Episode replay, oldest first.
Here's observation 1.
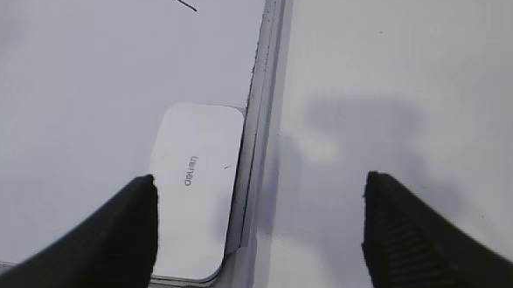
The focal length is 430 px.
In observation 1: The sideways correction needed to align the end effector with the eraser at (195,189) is 4.1 cm left.
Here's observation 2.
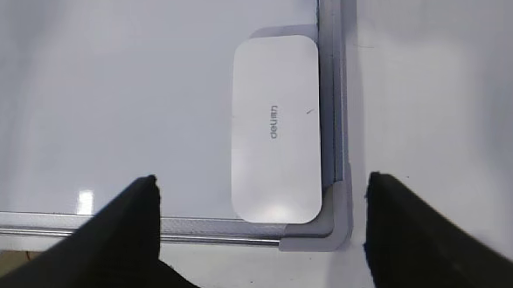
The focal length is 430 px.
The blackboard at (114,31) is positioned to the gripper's left.
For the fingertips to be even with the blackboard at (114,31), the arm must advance 27.2 cm.
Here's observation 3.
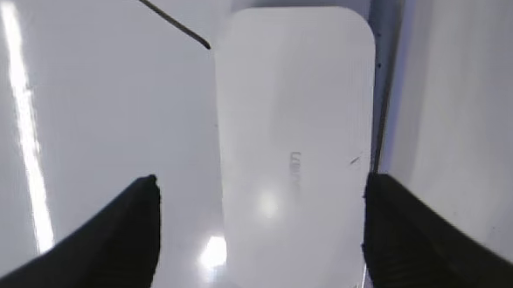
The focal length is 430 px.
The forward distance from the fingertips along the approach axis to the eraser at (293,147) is 5.6 cm.
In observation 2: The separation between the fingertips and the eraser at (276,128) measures 17.0 cm.
